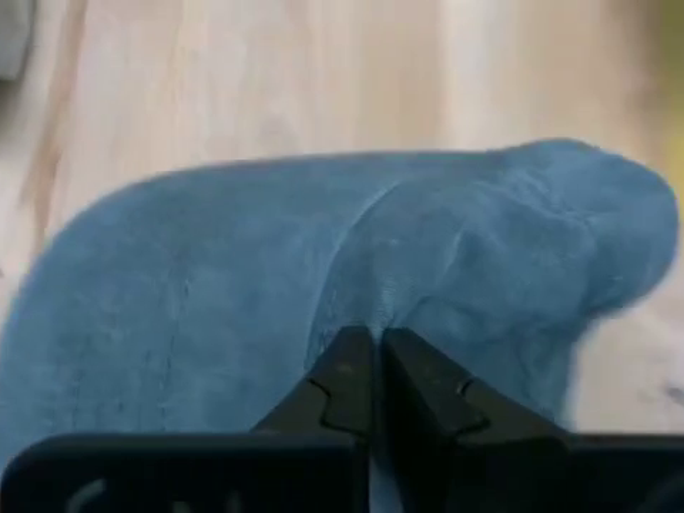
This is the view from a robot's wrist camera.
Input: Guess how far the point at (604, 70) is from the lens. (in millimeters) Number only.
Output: 264
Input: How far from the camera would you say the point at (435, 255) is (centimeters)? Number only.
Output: 12
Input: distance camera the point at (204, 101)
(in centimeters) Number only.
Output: 22
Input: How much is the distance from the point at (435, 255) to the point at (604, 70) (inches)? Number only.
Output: 8
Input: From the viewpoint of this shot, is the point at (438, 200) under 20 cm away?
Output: yes
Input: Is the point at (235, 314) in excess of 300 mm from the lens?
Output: no
